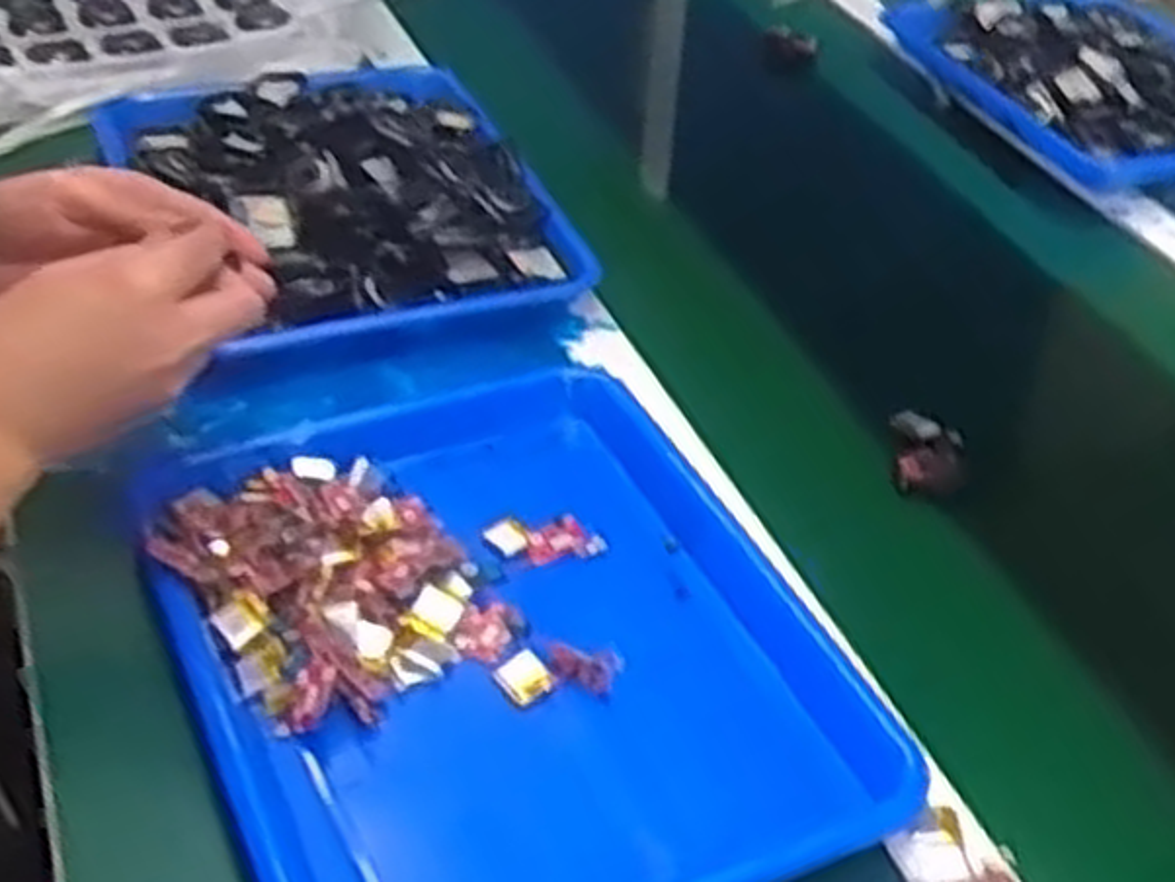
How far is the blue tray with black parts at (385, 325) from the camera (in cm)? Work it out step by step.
Endpoints: (93, 112), (601, 273)
True size ≈ 34.3 cm
Size in pixels = √((601 - 93)² + (273 - 112)²) = 533 px
Focal length ≈ 1520 px
Distance = focal length · true size / size in pixels = 1520 · 34.3 / 533 = 97.8 cm
